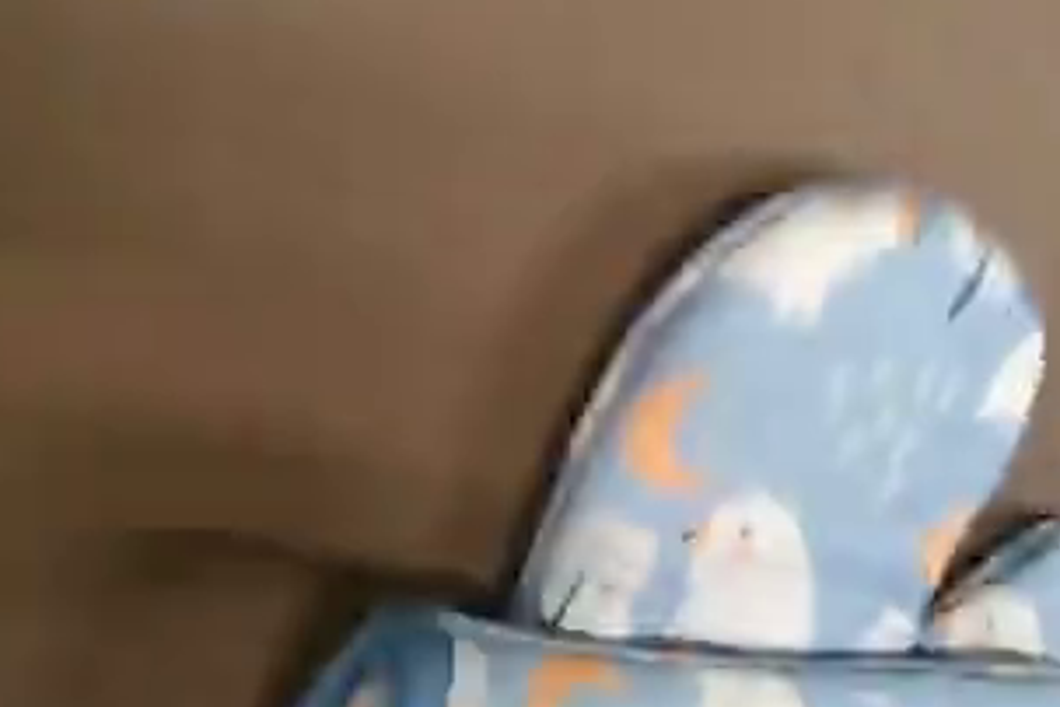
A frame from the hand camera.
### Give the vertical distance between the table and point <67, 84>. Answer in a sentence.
Its height is 0 mm.

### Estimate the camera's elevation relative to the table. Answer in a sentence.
It's 223 mm up.

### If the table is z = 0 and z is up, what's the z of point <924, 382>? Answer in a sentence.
Its height is 19 mm.

